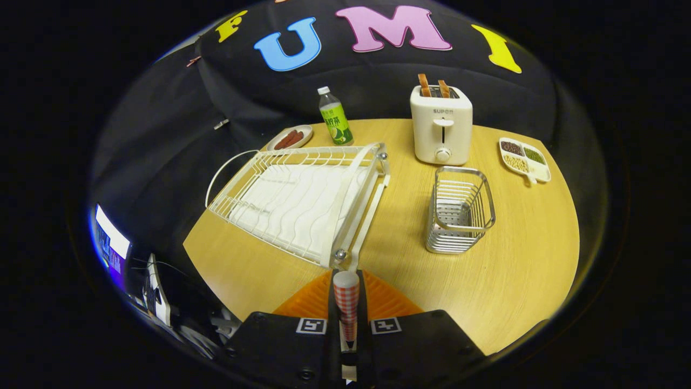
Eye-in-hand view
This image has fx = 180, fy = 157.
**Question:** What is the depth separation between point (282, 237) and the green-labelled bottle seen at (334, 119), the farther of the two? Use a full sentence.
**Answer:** Compared with point (282, 237), the green-labelled bottle seen at (334, 119) is farther from the lens by 8.1 cm.

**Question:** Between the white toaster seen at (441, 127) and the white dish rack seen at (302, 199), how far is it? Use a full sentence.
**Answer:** Going straight from the white dish rack seen at (302, 199) to the white toaster seen at (441, 127) covers 33.5 cm.

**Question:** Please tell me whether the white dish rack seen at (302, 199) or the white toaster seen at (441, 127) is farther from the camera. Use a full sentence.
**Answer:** In this photo, of the white dish rack seen at (302, 199) and the white toaster seen at (441, 127), the more distant one is the white dish rack.

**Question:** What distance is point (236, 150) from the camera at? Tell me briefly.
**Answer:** The depth of point (236, 150) is 89.2 cm.

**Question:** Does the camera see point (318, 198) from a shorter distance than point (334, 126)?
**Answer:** yes

